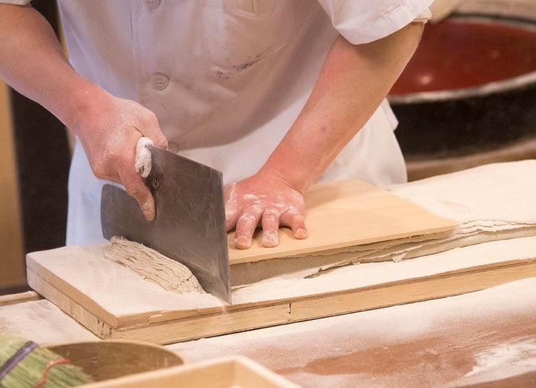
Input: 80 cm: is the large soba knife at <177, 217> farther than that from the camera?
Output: yep
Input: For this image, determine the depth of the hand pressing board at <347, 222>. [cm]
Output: Its depth is about 128 cm.
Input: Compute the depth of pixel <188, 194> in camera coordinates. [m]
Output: Its depth is about 1.14 m.
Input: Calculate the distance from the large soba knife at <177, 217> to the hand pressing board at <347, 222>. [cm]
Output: Just about 23 cm.
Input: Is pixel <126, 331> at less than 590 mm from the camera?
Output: nope
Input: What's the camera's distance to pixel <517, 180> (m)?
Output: Around 1.43 m.
